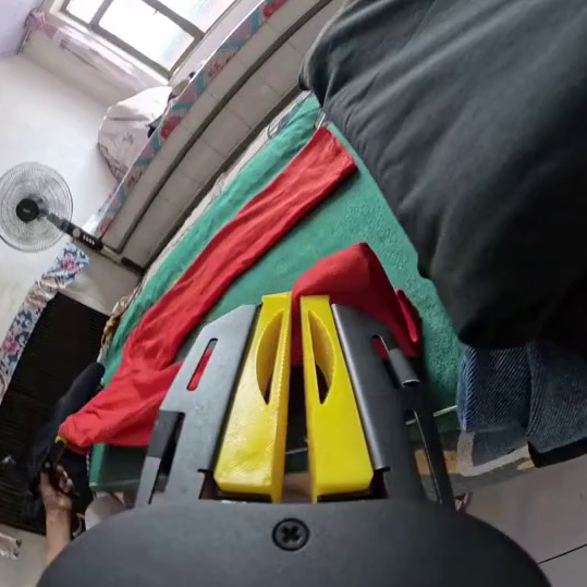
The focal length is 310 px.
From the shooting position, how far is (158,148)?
57.65 inches

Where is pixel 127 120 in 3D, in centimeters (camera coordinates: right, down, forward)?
(-145.7, -151.8, 222.7)

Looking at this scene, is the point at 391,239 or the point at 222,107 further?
the point at 222,107

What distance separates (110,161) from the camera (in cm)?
239.6

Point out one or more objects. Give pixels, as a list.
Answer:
- red cloth [353, 279]

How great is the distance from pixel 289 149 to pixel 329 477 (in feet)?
2.086

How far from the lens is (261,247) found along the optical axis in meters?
0.445

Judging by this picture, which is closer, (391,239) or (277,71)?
(391,239)

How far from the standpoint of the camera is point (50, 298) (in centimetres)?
141.4

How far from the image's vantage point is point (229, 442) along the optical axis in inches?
2.65

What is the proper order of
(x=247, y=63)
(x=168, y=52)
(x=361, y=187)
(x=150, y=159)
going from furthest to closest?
(x=168, y=52) → (x=150, y=159) → (x=247, y=63) → (x=361, y=187)

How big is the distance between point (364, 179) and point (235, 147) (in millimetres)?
1383

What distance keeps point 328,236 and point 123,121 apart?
282.6 cm

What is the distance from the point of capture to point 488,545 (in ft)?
0.122

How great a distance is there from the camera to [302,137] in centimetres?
57.6

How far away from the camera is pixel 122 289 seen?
1.902 metres

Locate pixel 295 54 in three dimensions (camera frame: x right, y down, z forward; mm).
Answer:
(3, -1116, 1189)

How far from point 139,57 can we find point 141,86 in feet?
1.581
